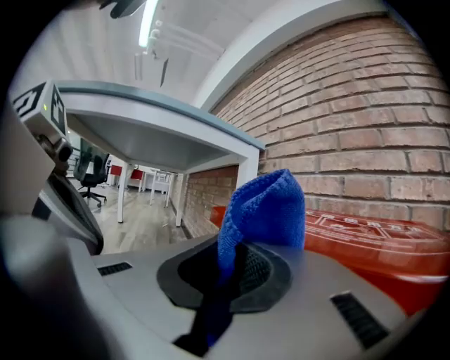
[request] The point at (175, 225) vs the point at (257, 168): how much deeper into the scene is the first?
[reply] 33.0 in
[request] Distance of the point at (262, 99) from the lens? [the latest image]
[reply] 18.3 in
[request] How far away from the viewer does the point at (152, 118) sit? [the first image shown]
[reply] 7.8 in
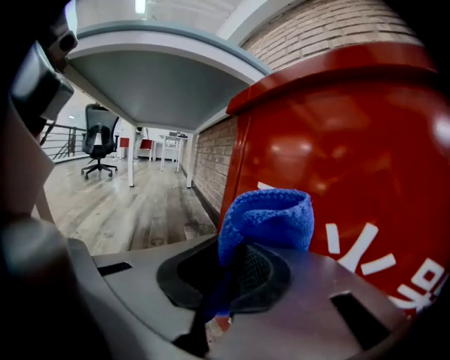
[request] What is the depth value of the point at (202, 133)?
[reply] 43.3 in
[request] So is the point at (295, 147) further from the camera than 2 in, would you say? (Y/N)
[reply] Y
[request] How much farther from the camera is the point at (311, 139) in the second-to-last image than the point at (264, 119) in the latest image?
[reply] 6.9 in
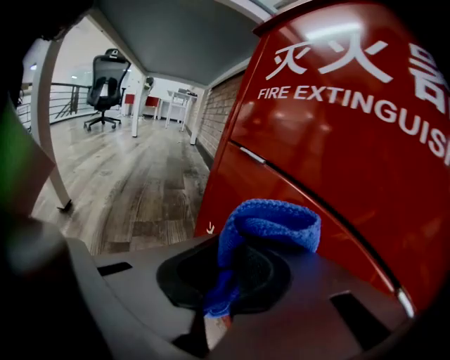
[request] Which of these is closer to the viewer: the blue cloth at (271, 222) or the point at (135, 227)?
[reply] the blue cloth at (271, 222)
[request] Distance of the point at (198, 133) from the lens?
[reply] 48.1 in
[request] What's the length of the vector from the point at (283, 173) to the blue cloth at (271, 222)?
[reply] 1.5 in
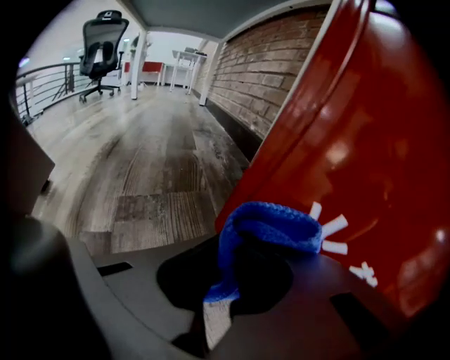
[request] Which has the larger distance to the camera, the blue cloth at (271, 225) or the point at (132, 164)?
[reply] the point at (132, 164)
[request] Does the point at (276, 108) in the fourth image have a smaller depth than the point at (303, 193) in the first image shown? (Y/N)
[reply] N
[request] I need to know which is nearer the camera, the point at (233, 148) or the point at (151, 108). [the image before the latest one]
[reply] the point at (233, 148)
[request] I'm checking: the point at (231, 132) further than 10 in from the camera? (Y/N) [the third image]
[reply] N
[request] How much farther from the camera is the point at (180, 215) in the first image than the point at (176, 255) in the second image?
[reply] 48.4 in
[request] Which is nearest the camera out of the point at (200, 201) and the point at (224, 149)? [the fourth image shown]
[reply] the point at (200, 201)
